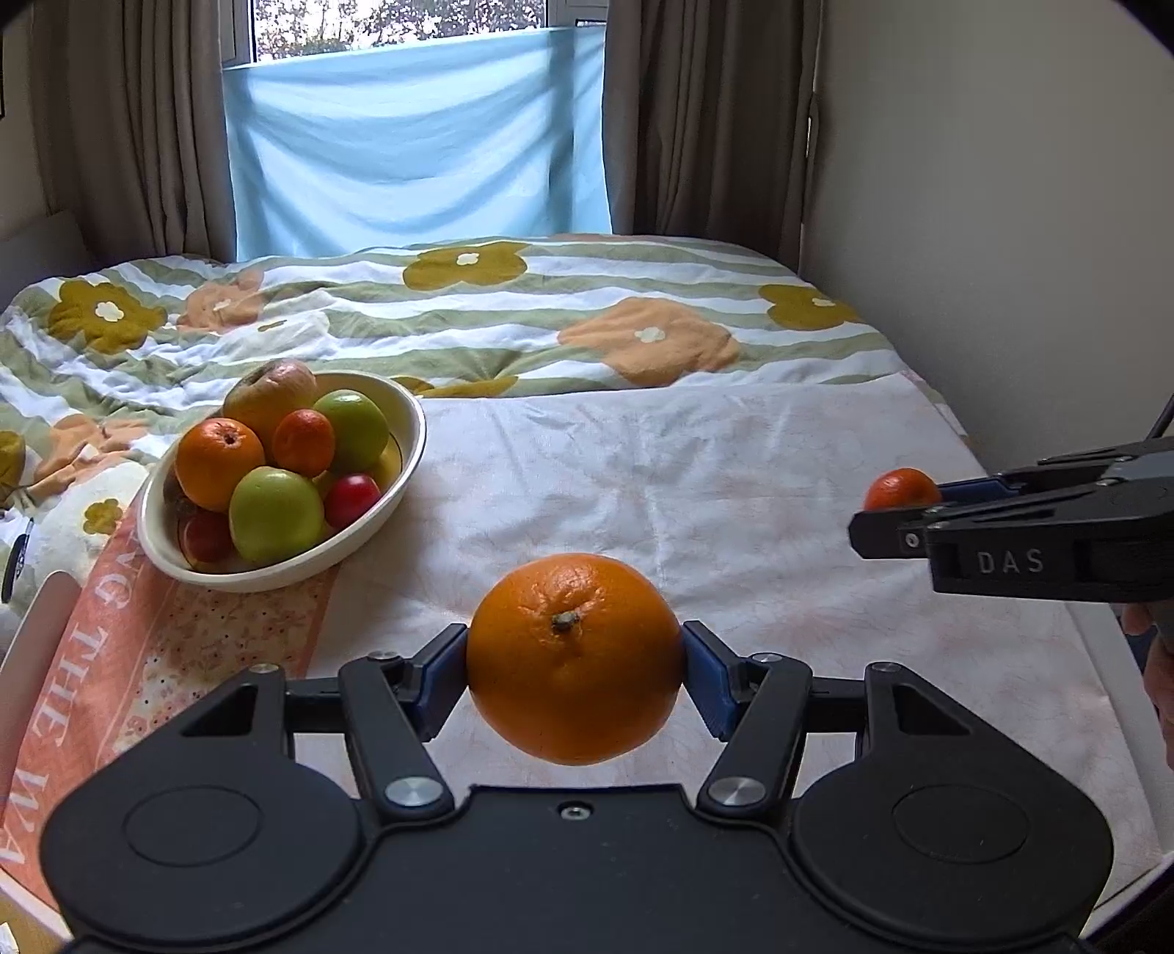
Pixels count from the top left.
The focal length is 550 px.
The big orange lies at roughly 12.1 centimeters from the camera.
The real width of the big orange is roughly 5.3 centimeters.
